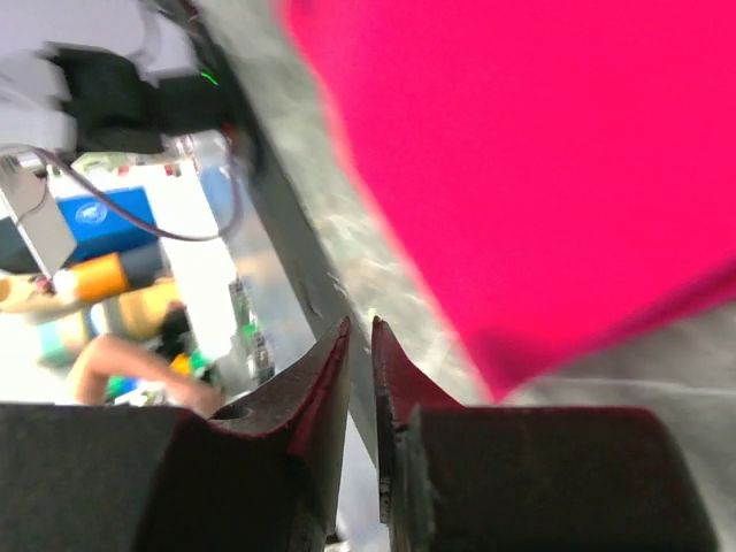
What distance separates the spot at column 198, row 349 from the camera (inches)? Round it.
It's roughly 84 in from the lens.
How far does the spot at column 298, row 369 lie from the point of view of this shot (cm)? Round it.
Estimated at 10 cm.
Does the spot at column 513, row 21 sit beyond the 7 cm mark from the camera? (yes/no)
Yes.
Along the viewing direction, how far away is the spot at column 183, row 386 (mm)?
The depth is 898 mm.
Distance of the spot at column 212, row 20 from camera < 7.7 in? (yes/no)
No.
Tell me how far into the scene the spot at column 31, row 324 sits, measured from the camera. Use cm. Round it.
That's 204 cm.
